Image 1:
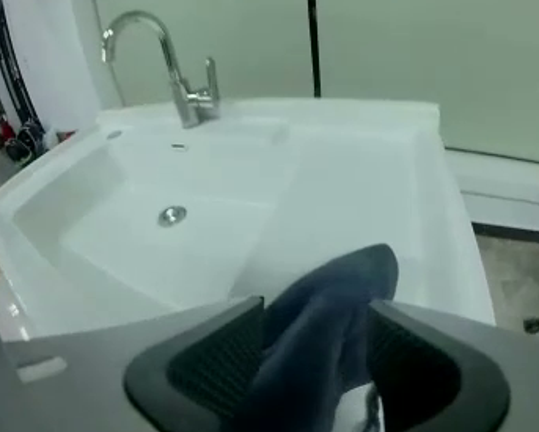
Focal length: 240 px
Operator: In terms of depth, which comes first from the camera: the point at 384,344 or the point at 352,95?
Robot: point at 384,344
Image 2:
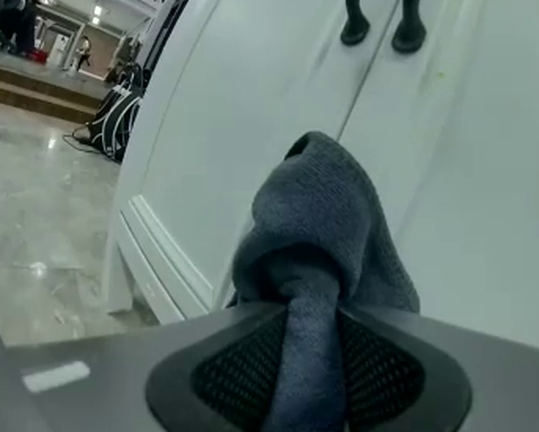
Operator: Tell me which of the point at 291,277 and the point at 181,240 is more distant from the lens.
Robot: point at 181,240
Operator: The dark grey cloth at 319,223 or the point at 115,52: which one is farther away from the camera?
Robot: point at 115,52
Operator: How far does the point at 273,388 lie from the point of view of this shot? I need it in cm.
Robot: 9.8
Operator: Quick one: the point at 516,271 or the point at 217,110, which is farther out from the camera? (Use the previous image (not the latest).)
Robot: point at 516,271
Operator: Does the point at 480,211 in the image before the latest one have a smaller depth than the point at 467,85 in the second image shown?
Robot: no
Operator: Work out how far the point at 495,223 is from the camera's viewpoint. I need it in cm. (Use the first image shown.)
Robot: 82.5
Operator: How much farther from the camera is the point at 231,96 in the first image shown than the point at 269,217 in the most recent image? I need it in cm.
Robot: 116.8
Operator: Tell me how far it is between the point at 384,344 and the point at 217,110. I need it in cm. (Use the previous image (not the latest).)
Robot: 51.7
